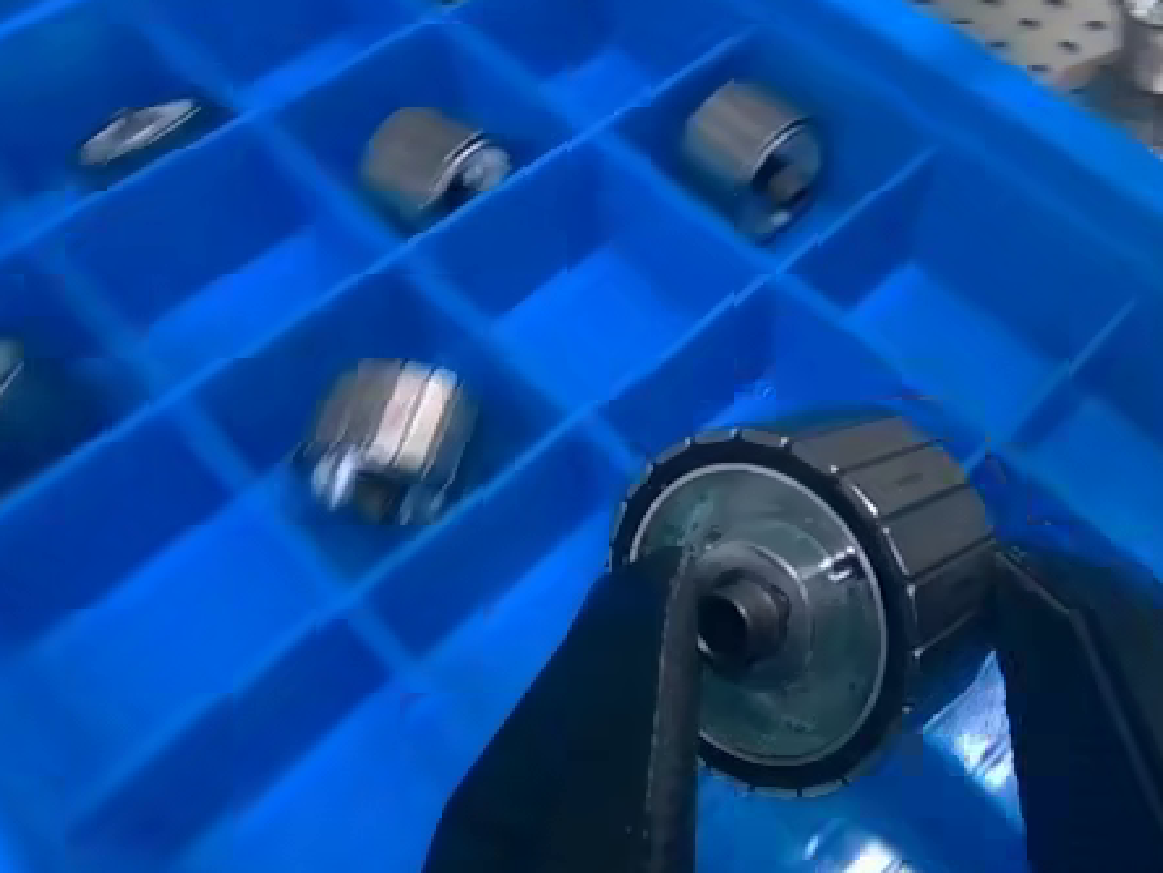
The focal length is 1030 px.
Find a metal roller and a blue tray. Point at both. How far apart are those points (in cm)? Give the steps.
Metal roller: at (842, 537), depth ~ 9.2 cm
Blue tray: at (150, 829), depth ~ 16.2 cm
Offset across the image ~ 11.5 cm
Depth offset = 16.2 - 9.2 = 7.0 cm
Total distance = sqrt(offset across the image**2 + depth offset**2) = sqrt(11.5**2 + 7.0**2) = 13.5 cm
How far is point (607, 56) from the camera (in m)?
0.278
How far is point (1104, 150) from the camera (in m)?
0.197
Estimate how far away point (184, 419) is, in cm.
19.0
